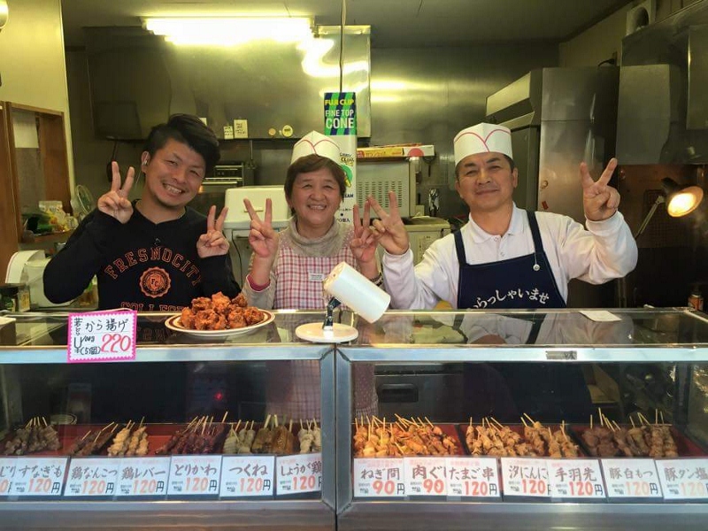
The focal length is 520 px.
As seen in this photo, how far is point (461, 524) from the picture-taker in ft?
4.11

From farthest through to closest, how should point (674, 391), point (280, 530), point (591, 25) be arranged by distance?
point (591, 25)
point (674, 391)
point (280, 530)

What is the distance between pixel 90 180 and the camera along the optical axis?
624cm

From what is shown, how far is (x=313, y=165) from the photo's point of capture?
2.20 metres

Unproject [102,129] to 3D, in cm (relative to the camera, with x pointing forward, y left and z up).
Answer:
(560, 269, 145)

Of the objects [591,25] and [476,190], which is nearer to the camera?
[476,190]

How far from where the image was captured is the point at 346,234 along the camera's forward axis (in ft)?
7.63

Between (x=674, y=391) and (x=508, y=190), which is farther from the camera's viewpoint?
(x=508, y=190)

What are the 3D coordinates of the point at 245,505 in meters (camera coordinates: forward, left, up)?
(1.29, 0.27, -0.59)

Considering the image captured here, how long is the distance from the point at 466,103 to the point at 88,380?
556 cm

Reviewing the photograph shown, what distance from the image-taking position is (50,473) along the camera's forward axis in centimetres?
133

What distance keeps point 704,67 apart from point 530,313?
2.12 m

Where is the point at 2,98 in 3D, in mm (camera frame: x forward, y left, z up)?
(3307, 2222, 1054)

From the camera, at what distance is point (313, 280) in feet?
7.29

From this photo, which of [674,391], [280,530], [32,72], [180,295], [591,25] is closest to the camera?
[280,530]

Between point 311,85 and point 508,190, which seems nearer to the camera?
point 508,190

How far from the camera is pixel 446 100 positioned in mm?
6238

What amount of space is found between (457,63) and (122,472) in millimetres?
5932

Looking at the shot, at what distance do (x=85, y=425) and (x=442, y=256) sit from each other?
141 centimetres

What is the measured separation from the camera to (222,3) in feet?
15.7

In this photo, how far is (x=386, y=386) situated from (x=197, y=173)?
3.73 ft

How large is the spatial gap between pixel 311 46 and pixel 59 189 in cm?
288

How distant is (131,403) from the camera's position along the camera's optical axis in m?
1.68
